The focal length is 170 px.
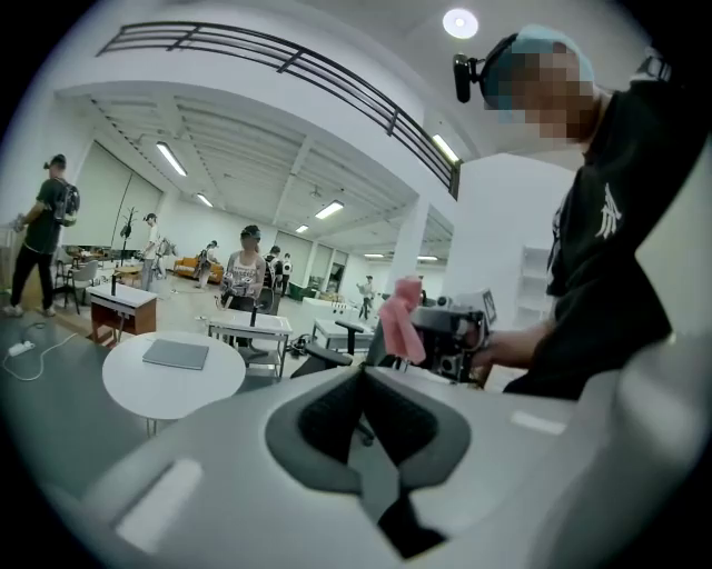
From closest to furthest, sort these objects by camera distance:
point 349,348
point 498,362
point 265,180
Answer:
point 498,362 → point 349,348 → point 265,180

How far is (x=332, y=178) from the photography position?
266.2cm

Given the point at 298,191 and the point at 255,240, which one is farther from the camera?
the point at 298,191

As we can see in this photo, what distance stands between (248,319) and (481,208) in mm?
3694

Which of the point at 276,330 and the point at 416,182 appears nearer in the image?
the point at 276,330

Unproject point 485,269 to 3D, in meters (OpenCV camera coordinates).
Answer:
(1.902, -0.218, 2.190)

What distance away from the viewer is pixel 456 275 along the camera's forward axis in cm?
257.4

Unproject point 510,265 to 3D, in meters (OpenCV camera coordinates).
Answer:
(2.127, -0.267, 1.901)

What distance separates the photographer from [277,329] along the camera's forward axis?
145.2 centimetres

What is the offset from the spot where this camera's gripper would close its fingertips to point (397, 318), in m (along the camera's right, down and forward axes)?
(0.030, -0.018, 0.057)

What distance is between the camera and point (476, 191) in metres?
2.48

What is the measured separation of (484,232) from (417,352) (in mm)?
3027

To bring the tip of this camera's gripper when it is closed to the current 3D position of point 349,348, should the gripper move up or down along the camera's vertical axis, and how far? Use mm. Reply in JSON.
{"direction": "down", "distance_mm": 524}

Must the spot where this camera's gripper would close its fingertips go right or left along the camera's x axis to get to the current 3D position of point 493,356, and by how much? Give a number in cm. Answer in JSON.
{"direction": "right", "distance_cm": 21.9}

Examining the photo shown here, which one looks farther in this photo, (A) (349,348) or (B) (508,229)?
(B) (508,229)

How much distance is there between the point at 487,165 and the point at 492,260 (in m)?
2.00

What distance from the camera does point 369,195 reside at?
3027 mm

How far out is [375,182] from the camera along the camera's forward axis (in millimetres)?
2580

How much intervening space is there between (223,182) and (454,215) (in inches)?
217.54

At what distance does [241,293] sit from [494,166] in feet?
14.58

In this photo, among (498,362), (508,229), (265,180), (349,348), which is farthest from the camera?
(265,180)

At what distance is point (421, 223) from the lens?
2.24 meters

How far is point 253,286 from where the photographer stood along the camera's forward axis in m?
1.65

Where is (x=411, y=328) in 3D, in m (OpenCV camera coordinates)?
(0.052, 0.046, 0.164)

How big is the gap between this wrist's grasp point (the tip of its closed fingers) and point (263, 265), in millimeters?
1968

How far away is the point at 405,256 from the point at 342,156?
169.2cm

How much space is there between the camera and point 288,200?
397.1 centimetres
